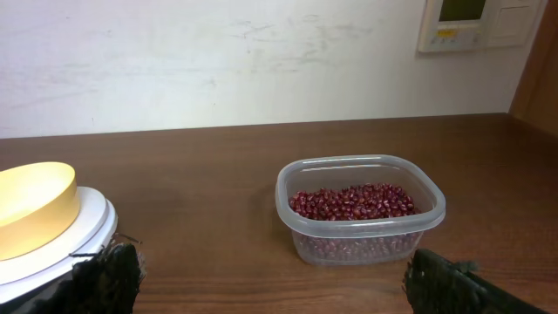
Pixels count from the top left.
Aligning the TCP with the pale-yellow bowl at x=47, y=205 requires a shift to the left.
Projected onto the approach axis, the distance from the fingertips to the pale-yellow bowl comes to 0.147 m.
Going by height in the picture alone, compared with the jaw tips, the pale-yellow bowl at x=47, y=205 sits higher.
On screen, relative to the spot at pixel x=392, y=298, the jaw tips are higher.
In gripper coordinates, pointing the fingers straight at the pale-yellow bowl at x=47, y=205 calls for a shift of 0.217 m left and 0.080 m down.
